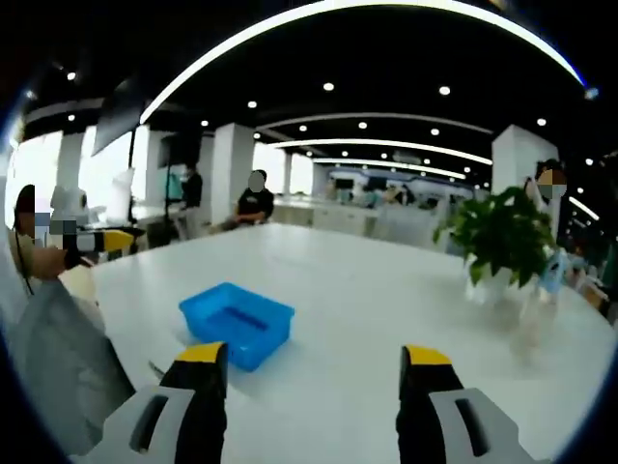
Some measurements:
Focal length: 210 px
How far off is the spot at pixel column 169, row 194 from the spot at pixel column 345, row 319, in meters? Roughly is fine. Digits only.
2.0
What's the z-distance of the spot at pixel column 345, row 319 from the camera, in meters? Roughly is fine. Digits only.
0.4
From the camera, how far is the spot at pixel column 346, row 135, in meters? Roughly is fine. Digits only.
4.4
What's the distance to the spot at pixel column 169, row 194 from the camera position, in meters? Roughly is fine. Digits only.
1.6
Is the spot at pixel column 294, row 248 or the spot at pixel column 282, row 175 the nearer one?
spot at pixel column 294, row 248
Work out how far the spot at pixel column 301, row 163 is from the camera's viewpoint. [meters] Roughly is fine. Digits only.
4.9
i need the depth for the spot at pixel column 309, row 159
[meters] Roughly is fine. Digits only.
4.9
